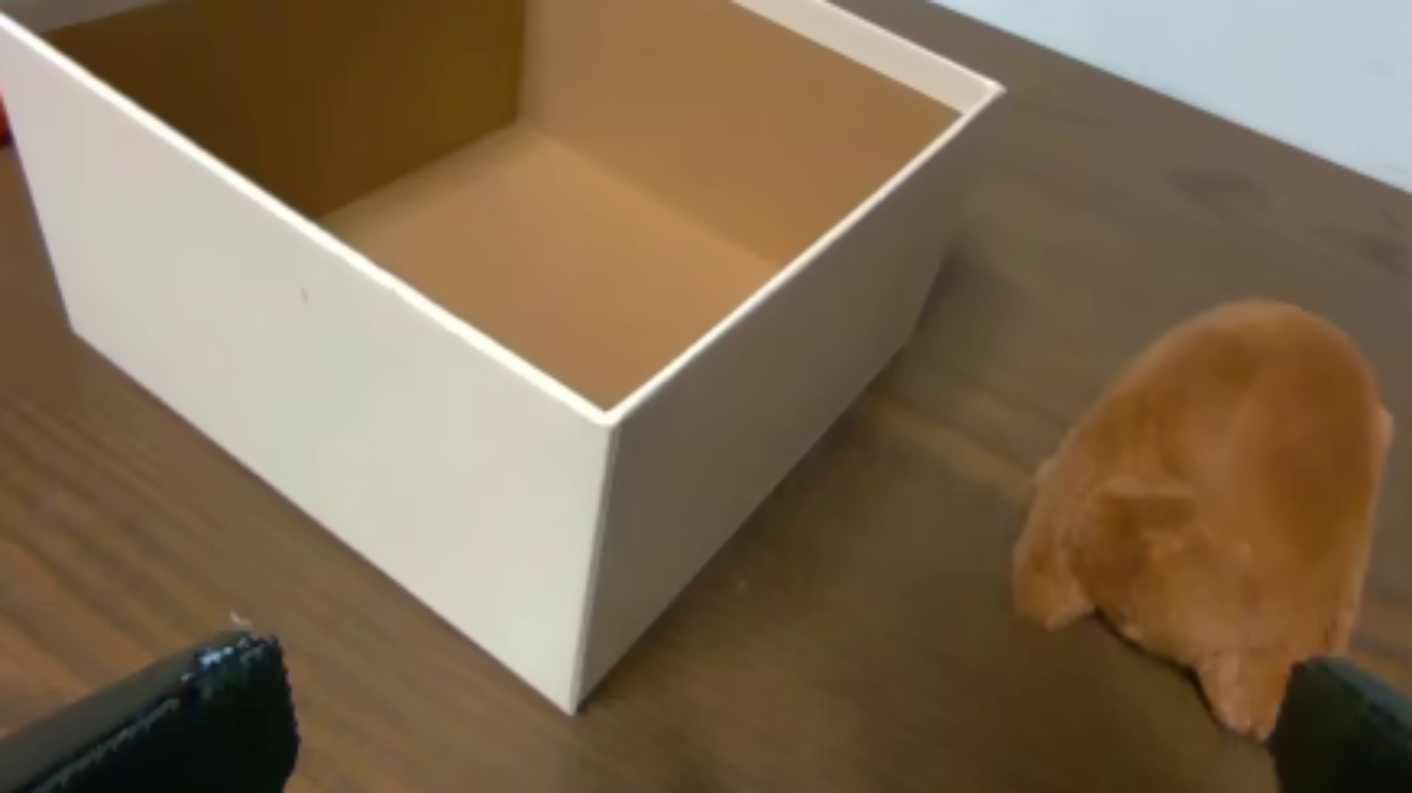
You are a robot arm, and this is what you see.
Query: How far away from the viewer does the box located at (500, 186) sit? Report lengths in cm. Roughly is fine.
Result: around 39 centimeters
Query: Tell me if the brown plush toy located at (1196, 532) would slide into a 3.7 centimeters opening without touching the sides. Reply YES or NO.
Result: NO
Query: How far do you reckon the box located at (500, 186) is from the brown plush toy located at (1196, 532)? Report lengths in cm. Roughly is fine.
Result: around 27 centimeters
